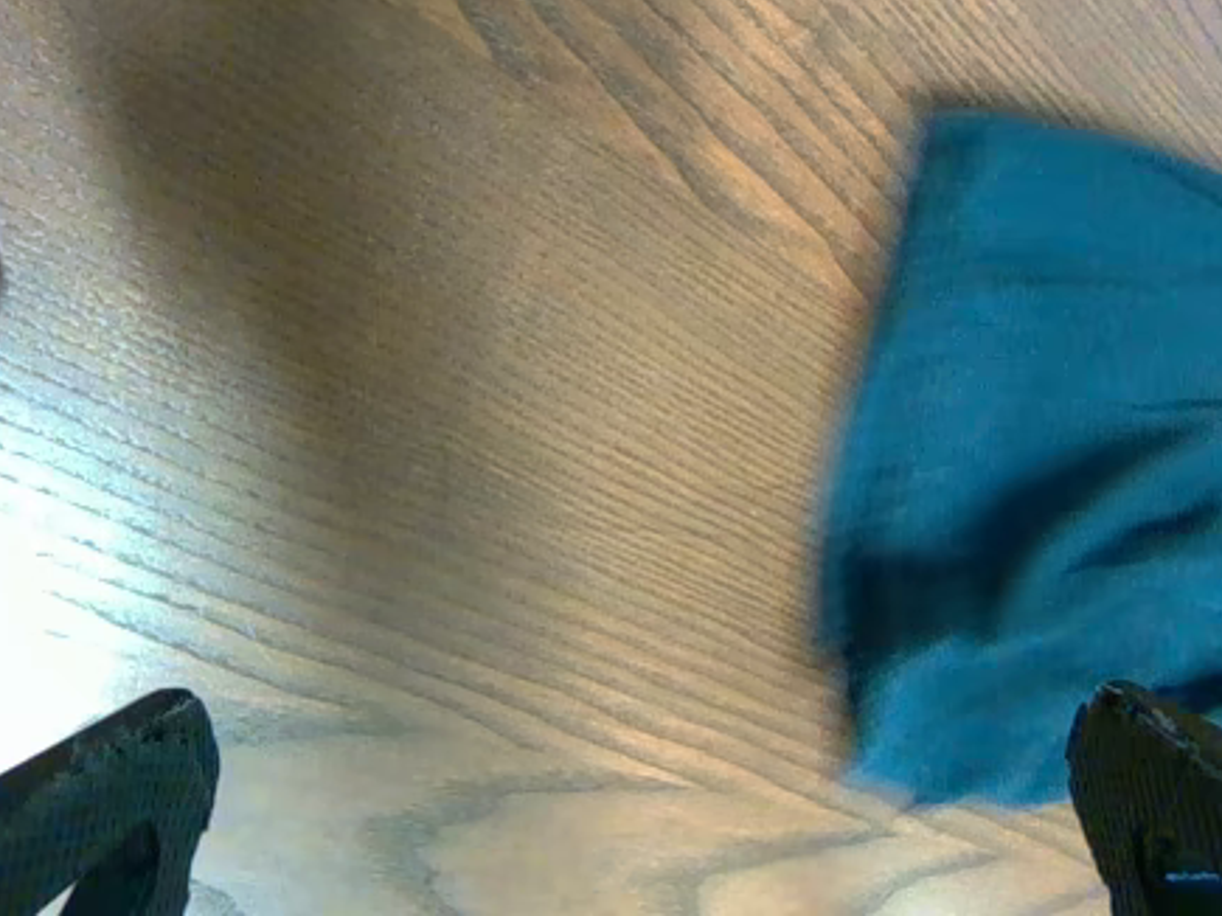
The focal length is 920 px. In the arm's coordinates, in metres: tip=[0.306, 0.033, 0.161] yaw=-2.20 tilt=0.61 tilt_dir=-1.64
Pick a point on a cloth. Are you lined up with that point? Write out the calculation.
Cloth: pixel (1184, 484)
Spot straight below the gripper: (307, 455)
Error right in the image ≈ 0.377 m
Error up in the image ≈ -0.044 m
Image right, in the arm's axes = (cos(yaw), sin(yaw)) = (cos(-2.20), sin(-2.20)) = (-0.589, -0.808)
Image up, in the arm's axes = (-sin(yaw), cos(yaw)) = (0.808, -0.589)
Move = error right × image right + error up × image up = 0.377 × (-0.589, -0.808) + (-0.044) × (0.808, -0.589) = (-0.258, -0.279) m
Target = tip + move = (0.306, 0.033) + (-0.258, -0.279) = (0.048, -0.246) m
Distance to move = √((-0.258)² + (-0.279)²) = 0.380 m
Lined up (within 0.02 m)? 0.380 ≥ 0.02, so no
